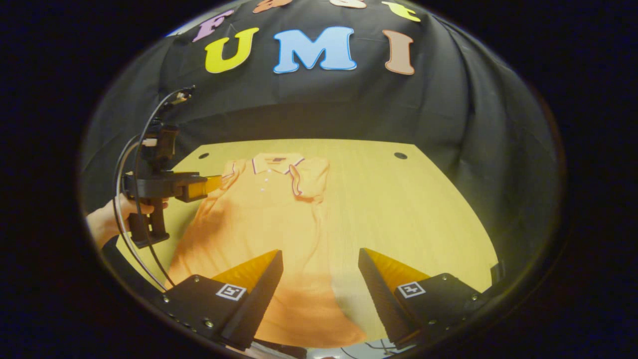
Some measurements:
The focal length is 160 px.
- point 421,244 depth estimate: 259 mm
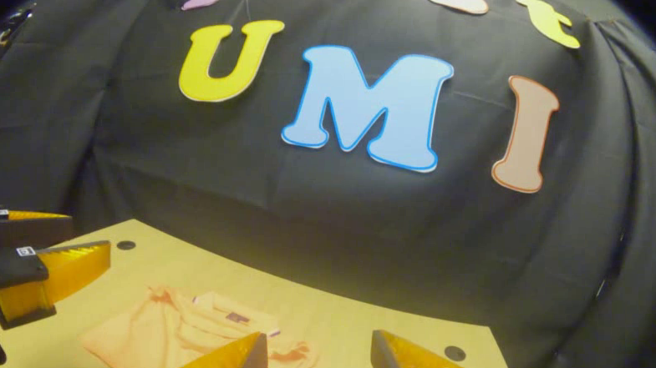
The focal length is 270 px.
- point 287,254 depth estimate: 611 mm
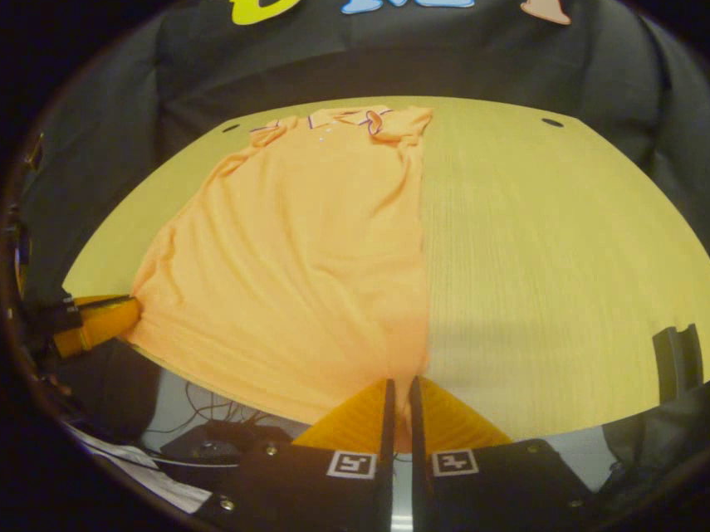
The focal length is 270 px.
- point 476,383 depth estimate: 136 mm
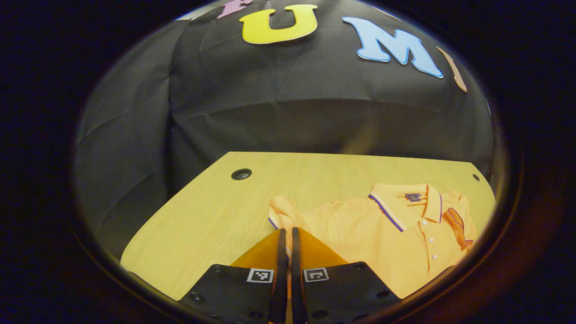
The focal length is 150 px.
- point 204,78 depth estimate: 430 mm
